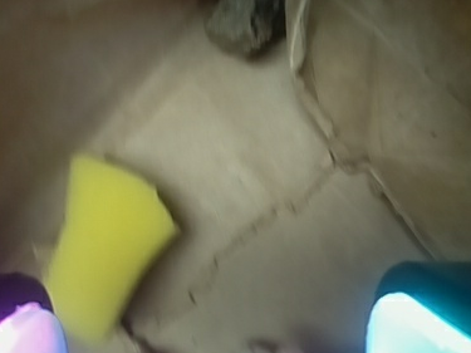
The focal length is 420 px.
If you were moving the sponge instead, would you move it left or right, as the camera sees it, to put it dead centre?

right

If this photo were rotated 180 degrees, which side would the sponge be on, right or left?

right

